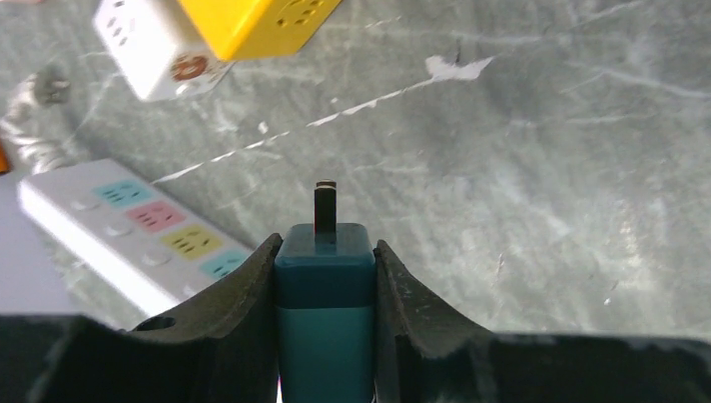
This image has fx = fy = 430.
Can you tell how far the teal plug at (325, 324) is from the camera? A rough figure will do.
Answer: 11 centimetres
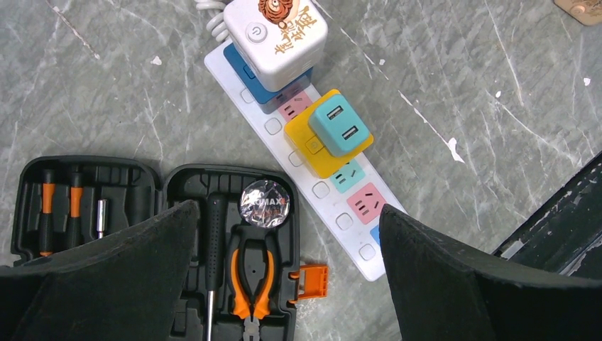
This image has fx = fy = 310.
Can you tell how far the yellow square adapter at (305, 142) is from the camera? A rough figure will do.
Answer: 27 centimetres
